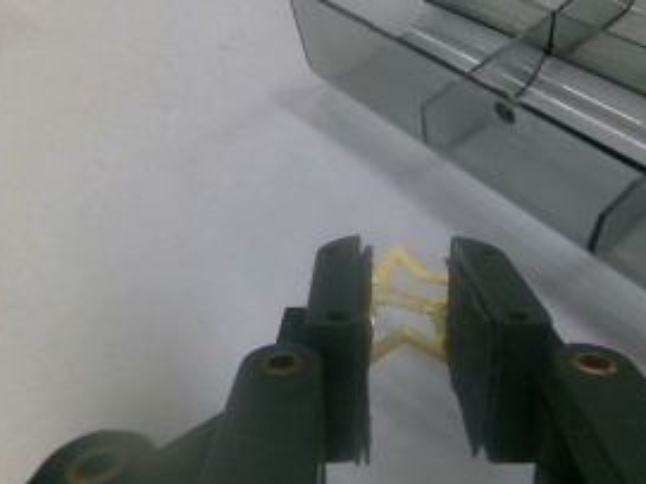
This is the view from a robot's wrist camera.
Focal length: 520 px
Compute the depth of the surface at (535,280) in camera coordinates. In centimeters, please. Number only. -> 13.6
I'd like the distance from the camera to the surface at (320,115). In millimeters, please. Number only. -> 194
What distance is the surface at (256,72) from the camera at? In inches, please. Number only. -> 8.6
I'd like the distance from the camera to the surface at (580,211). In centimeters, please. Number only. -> 12.1
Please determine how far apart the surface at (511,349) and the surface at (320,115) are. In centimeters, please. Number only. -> 14.1
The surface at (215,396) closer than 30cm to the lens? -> yes
